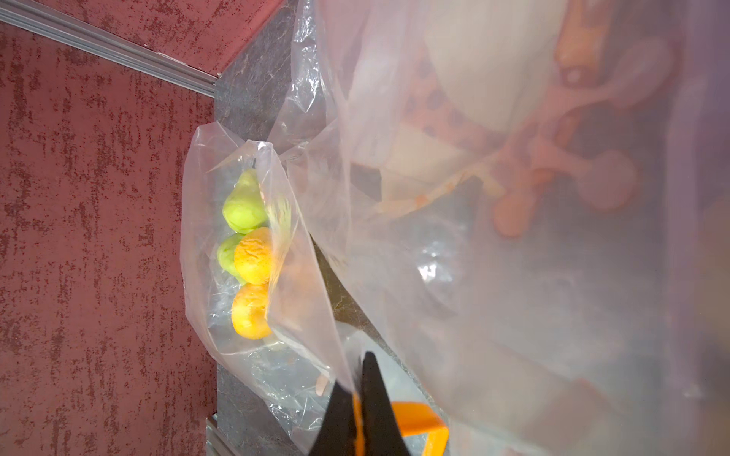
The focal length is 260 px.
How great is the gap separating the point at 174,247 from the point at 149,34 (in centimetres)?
39.9

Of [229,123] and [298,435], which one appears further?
[229,123]

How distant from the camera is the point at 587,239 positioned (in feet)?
0.544

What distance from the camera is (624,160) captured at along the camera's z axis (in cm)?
15.5

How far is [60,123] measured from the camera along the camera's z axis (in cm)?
45.3

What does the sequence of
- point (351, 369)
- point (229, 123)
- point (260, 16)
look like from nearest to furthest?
point (351, 369)
point (260, 16)
point (229, 123)

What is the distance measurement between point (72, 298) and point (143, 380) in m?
0.194

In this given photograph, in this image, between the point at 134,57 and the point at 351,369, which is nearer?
the point at 351,369

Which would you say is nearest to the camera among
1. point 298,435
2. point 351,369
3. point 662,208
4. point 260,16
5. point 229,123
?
point 351,369

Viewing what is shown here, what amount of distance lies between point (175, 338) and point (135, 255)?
0.183m

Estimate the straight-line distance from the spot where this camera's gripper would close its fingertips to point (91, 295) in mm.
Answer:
619

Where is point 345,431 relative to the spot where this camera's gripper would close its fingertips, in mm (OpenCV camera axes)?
(-4, -4, -33)

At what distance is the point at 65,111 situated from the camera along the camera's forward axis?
0.458 metres

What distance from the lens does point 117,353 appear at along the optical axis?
48.3 centimetres

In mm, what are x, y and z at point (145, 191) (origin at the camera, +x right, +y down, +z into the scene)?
(-452, -64, 537)

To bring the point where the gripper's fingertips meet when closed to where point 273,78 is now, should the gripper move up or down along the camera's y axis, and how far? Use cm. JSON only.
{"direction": "up", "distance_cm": 28.1}

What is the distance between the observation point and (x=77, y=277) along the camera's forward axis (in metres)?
0.455

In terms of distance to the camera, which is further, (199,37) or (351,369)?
(199,37)

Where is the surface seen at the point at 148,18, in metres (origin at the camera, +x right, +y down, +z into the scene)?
(-0.384, -0.348, 0.463)

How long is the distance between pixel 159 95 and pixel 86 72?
0.362ft

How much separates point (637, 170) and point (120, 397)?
77.4 cm

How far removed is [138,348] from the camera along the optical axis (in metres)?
0.506

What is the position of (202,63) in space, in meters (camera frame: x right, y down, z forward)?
(-0.360, -0.341, 0.580)

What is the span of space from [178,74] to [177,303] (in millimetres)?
476

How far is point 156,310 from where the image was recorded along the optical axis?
0.534m

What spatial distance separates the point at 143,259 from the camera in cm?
52.5

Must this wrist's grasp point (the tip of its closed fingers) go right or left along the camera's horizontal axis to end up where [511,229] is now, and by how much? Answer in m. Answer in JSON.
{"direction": "right", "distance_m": 0.113}
